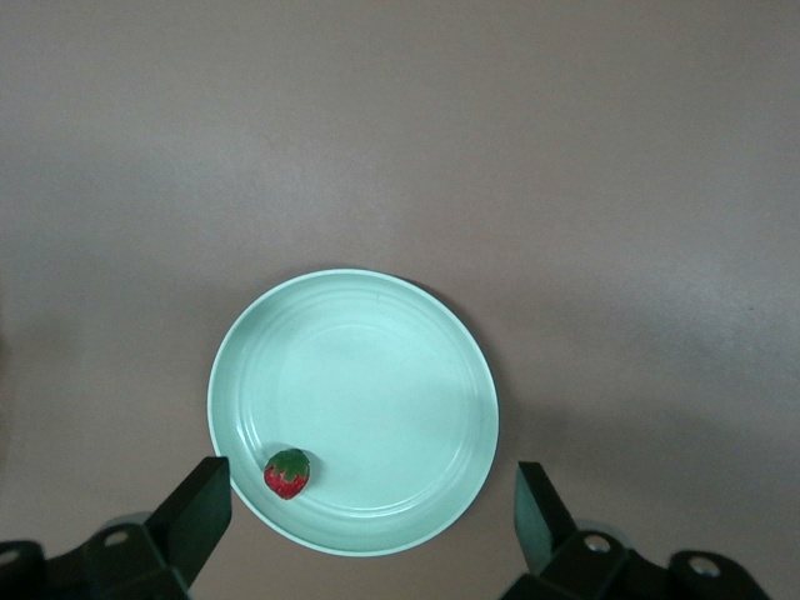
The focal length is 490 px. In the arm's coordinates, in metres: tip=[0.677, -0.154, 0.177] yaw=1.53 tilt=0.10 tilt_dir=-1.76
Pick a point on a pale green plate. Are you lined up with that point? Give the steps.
Pale green plate: at (374, 375)
Where the gripper would land: (414, 376)
Error right in the image ≈ -0.028 m
Error up in the image ≈ 0.001 m
Image right, in the arm's axes = (cos(yaw), sin(yaw)) = (cos(1.53), sin(1.53)) = (0.041, 0.999)
Image up, in the arm's axes = (-sin(yaw), cos(yaw)) = (-0.999, 0.041)
Move = error right · image right + error up · image up = -0.028 · (0.041, 0.999) + 0.001 · (-0.999, 0.041) = (-0.002, -0.028) m
New position = tip + move = (0.677, -0.154) + (-0.002, -0.028) = (0.675, -0.182) m
Length of the move = √((-0.002)² + (-0.028)²) = 0.028 m
Lined up (within 0.02 m)? 0.028 ≥ 0.02, so no
